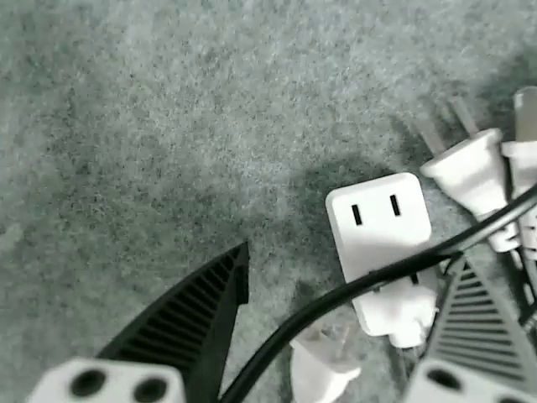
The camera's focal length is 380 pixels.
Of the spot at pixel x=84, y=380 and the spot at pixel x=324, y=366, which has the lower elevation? the spot at pixel x=324, y=366
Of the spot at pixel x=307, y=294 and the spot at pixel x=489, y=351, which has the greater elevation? the spot at pixel x=489, y=351
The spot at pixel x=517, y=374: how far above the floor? approx. 59 millimeters
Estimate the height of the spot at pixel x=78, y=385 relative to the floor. approx. 74 millimeters
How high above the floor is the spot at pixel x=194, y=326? approx. 50 millimeters
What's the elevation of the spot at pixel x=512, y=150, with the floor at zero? approx. 16 millimeters
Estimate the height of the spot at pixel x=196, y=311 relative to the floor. approx. 45 millimeters
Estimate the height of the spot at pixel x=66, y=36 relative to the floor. approx. 0 millimeters
